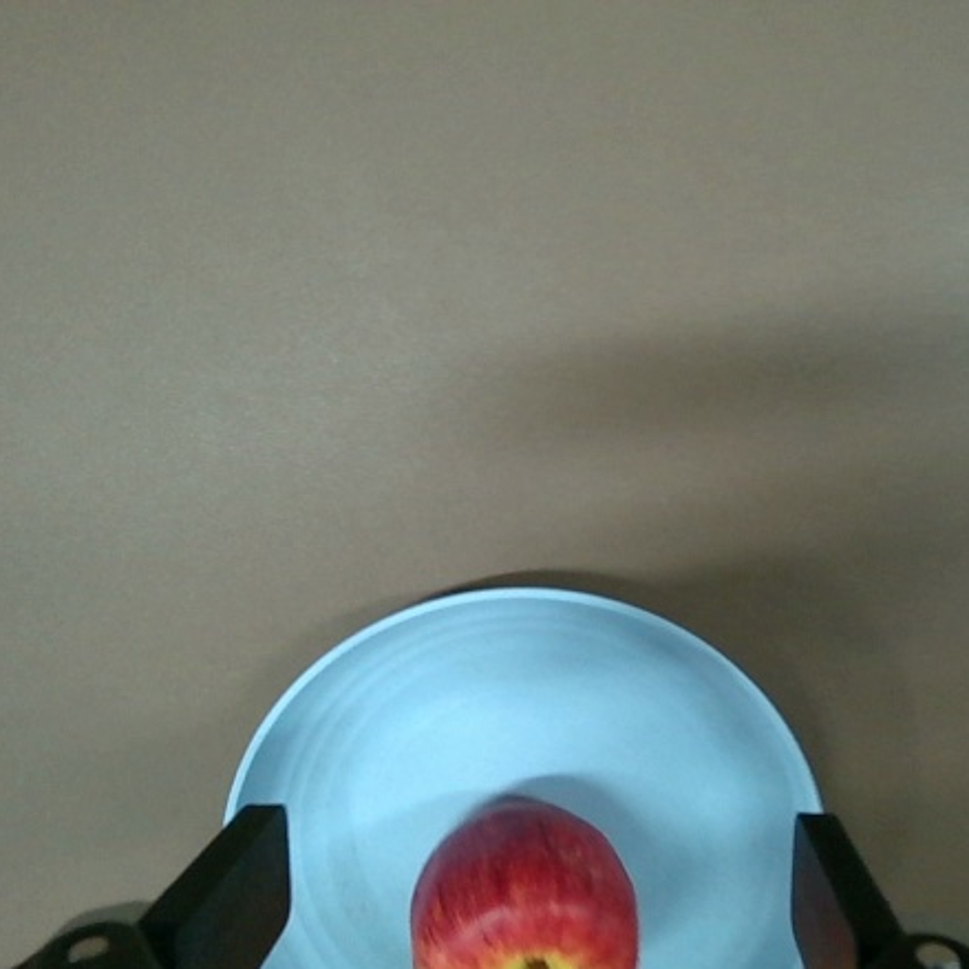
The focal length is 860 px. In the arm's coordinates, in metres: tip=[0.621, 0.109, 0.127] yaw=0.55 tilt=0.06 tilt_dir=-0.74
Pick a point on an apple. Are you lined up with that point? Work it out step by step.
Apple: at (524, 899)
Going straight down, the gripper lands at: (560, 674)
Offset right in the picture ≈ -0.011 m
Offset up in the picture ≈ -0.050 m
Picture right, in the arm's axes = (cos(yaw), sin(yaw)) = (cos(0.55), sin(0.55)) = (0.853, 0.523)
Picture up, in the arm's axes = (-sin(yaw), cos(yaw)) = (-0.523, 0.853)
Move = offset right × picture right + offset up × picture up = -0.011 × (0.853, 0.523) + (-0.050) × (-0.523, 0.853) = (0.017, -0.048) m
New position = tip + move = (0.621, 0.109) + (0.017, -0.048) = (0.638, 0.061) m
Distance to move = √(0.017² + (-0.048)²) = 0.051 m
Lined up (within 0.02 m)? 0.051 ≥ 0.02, so no
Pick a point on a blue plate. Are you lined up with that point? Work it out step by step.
Blue plate: at (577, 700)
Going straight down, the gripper lands at: (560, 674)
Offset right in the picture ≈ 0.005 m
Offset up in the picture ≈ -0.010 m
Picture right, in the arm's axes = (cos(yaw), sin(yaw)) = (cos(0.55), sin(0.55)) = (0.853, 0.523)
Picture up, in the arm's axes = (-sin(yaw), cos(yaw)) = (-0.523, 0.853)
Move = offset right × picture right + offset up × picture up = 0.005 × (0.853, 0.523) + (-0.010) × (-0.523, 0.853) = (0.009, -0.006) m
New position = tip + move = (0.621, 0.109) + (0.009, -0.006) = (0.630, 0.103) m
Distance to move = √(0.009² + (-0.006)²) = 0.011 m
Lined up (within 0.02 m)? 0.011 < 0.02, so yes
